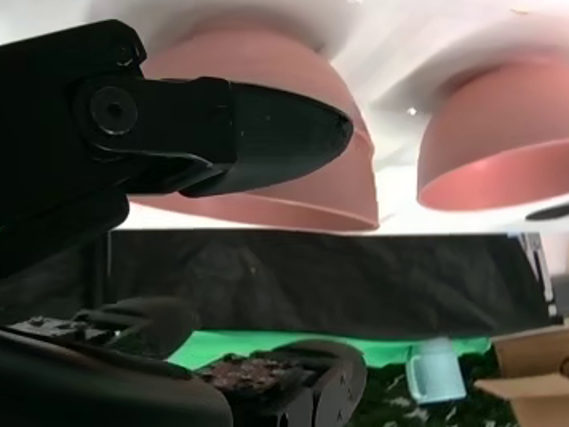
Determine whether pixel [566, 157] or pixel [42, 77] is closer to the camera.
pixel [42, 77]
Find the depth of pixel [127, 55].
about 92 mm
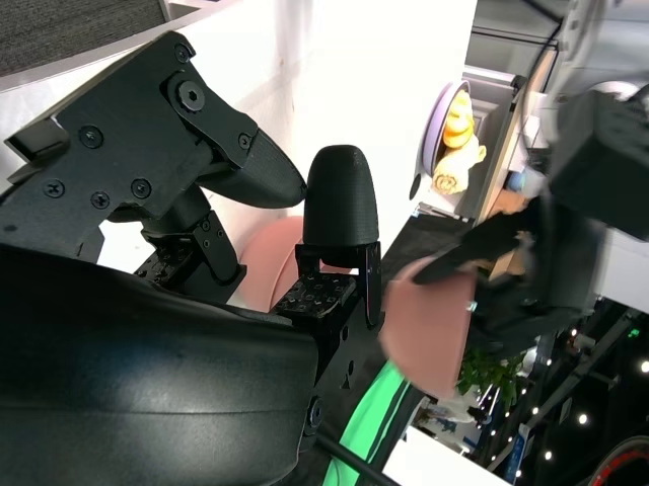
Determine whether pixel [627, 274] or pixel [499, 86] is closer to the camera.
pixel [499, 86]
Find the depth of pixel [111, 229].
about 238 mm
